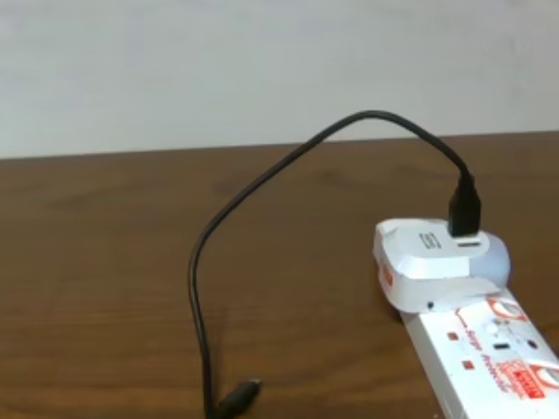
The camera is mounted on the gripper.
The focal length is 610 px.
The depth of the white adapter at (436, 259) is 337 millimeters.
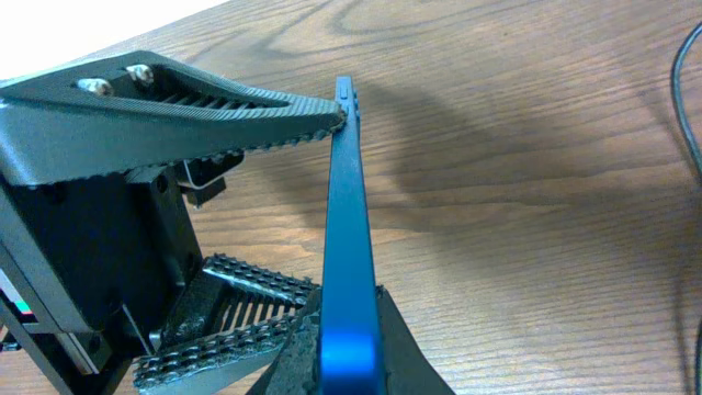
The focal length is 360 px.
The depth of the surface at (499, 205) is 271 millimeters.
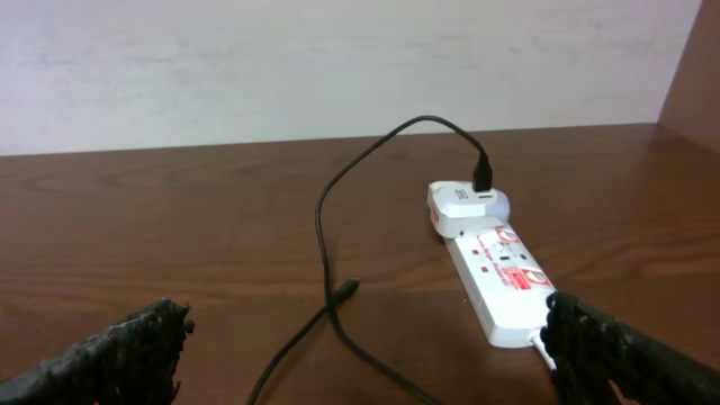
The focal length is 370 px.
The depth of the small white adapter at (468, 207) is 333 millimeters.
